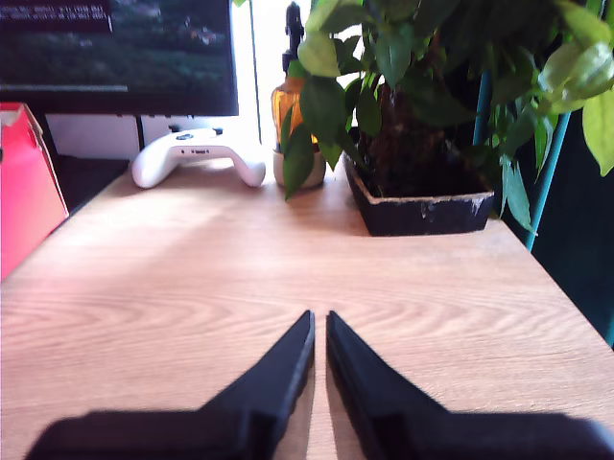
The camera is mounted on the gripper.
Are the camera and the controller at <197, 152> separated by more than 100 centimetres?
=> No.
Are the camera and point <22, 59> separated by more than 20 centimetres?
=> Yes.
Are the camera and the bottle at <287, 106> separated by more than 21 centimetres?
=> Yes.
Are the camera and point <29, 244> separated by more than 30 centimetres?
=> Yes.
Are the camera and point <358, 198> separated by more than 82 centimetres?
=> No.
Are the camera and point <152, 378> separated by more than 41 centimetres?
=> No.
